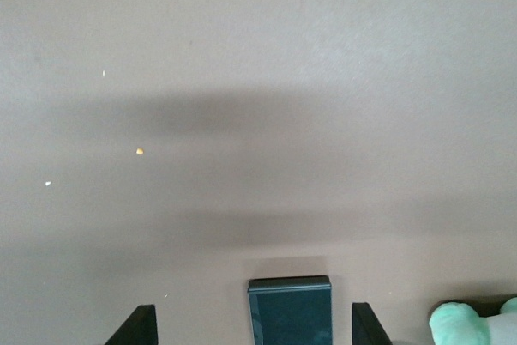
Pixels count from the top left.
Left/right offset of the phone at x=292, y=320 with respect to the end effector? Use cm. 3 cm right, more or less.
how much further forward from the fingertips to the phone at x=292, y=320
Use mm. About 120 mm along the axis.
